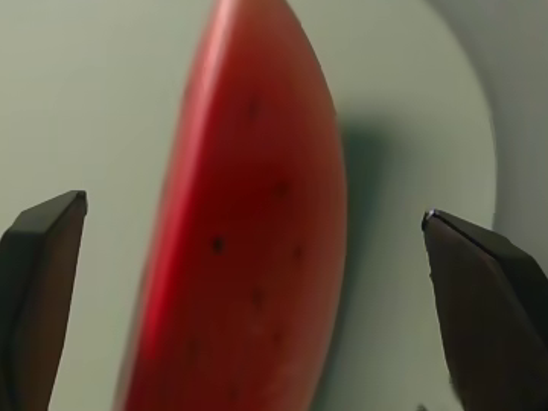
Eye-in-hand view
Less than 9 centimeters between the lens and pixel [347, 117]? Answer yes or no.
no
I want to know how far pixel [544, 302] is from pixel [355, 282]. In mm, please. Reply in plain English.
Pixel [544, 302] and pixel [355, 282] sit about 64 millimeters from each other.
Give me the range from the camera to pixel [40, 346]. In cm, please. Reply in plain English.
The range from the camera to pixel [40, 346] is 9.2 centimeters.
